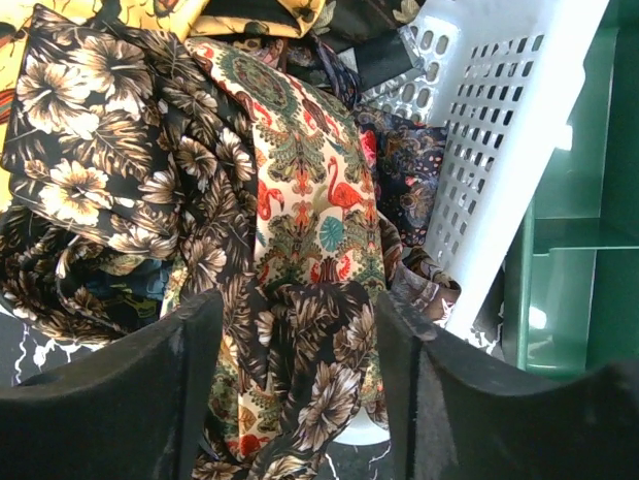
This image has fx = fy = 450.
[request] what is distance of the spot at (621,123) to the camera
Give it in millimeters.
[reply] 246 mm
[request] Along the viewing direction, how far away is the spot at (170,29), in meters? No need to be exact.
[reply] 0.18 m
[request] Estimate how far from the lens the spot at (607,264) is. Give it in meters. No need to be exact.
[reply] 0.27 m
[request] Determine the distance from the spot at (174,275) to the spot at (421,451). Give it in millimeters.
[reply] 179 mm
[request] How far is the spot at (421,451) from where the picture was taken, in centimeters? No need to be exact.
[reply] 9 cm
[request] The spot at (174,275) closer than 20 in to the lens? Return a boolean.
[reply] true
